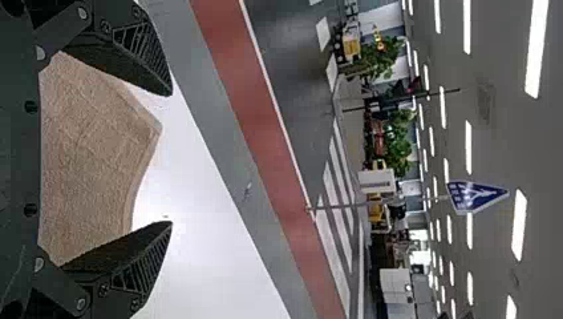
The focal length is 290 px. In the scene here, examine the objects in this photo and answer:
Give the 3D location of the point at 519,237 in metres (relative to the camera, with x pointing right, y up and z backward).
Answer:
(3.566, -1.183, -4.261)

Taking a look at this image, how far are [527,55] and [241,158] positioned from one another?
11.887 ft

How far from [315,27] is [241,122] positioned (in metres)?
4.70

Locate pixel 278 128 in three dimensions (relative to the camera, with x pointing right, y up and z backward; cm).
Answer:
(-3.7, 31.5, -303.0)

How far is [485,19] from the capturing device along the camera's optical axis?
4.39 m

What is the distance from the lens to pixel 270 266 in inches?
91.98

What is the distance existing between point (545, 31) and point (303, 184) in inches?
117.78

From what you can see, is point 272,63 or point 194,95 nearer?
point 194,95

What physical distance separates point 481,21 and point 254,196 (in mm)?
4786

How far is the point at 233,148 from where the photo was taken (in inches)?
81.88

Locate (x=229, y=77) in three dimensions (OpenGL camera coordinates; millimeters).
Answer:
(-398, 610, -2177)

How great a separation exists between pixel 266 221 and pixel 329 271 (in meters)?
2.23

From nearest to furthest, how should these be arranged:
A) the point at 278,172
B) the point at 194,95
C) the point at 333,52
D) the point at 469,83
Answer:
the point at 194,95 → the point at 278,172 → the point at 469,83 → the point at 333,52

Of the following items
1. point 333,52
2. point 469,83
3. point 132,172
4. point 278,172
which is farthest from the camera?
point 333,52

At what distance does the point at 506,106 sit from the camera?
411.8cm

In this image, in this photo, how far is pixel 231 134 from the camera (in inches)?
82.09

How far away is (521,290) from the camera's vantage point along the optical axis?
4.51 m

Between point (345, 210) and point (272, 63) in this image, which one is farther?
point (345, 210)

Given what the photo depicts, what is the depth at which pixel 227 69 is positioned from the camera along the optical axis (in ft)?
7.16

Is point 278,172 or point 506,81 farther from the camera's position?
point 506,81

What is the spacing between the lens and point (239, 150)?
2.16 meters

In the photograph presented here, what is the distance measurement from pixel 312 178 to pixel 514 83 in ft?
9.71

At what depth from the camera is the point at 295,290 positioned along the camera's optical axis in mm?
2784
